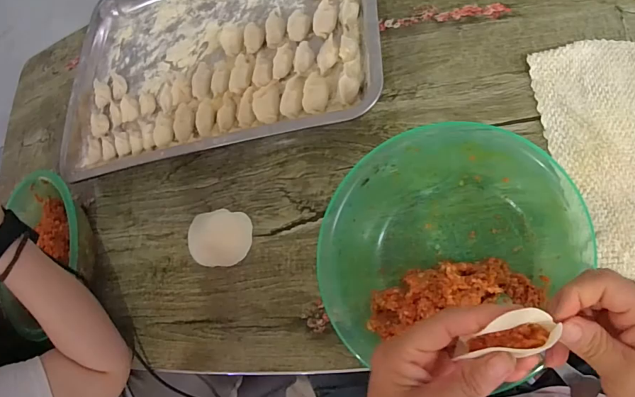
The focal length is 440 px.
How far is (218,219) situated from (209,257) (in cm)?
4.5

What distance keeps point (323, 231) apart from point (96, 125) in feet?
1.416

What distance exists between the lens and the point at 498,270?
0.379 meters

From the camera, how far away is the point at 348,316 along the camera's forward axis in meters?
0.373

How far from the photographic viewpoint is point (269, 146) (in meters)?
0.513

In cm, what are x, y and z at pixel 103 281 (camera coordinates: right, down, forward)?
(-30.6, 11.3, 55.2)

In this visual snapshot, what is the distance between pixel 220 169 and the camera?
20.95 inches

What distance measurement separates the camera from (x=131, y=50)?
64.4 centimetres

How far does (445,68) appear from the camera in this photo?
0.462 metres

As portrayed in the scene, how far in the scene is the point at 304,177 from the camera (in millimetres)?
488

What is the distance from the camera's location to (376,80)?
0.431 m

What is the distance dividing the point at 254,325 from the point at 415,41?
0.375 metres

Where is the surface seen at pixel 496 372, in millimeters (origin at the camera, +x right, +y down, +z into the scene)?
(94, 97, 211)

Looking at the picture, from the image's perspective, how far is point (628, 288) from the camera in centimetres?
19.4

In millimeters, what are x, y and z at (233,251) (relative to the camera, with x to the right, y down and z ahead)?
(-98, 60, 495)
